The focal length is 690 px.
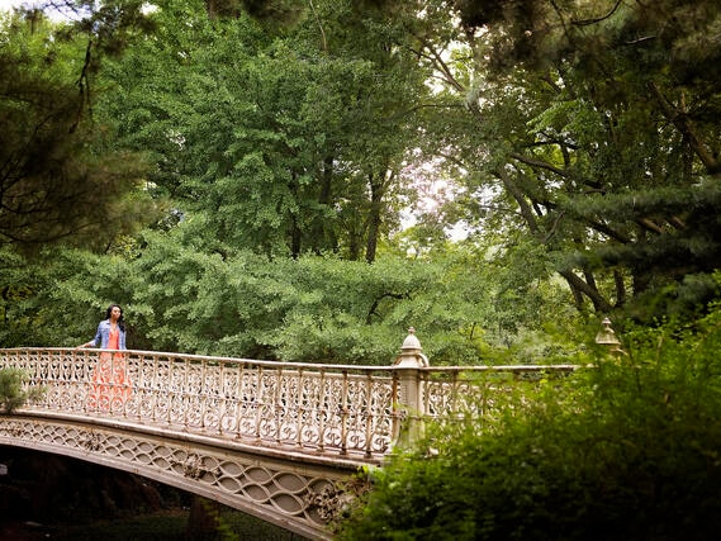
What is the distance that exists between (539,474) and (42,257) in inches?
182

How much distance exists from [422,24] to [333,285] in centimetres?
503

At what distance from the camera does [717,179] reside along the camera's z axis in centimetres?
805

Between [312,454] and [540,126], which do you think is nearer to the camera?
[312,454]

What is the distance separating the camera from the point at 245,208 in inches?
598

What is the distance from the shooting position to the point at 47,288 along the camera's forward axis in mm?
15465

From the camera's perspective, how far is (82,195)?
18.3 ft

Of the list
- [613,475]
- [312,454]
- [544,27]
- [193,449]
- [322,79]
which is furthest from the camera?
[322,79]

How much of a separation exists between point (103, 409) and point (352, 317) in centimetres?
452

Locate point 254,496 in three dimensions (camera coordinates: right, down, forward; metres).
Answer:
(-1.25, 2.65, 8.09)

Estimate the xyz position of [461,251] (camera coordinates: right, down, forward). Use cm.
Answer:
(243, -46, 1652)

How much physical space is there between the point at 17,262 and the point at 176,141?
15.7 feet

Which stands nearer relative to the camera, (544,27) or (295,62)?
(544,27)

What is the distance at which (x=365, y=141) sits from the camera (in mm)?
13914

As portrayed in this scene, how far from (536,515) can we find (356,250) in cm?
1558

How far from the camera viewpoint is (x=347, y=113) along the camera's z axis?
1391cm

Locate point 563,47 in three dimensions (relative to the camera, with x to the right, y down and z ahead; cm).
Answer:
(171, -188, 581)

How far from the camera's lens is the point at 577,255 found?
325 inches

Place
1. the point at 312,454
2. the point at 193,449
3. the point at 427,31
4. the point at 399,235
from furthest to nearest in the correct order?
the point at 399,235
the point at 427,31
the point at 193,449
the point at 312,454

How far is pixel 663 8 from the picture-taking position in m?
4.98

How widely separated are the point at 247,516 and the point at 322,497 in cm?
1101

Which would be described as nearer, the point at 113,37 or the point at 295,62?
the point at 113,37

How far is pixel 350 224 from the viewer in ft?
58.7
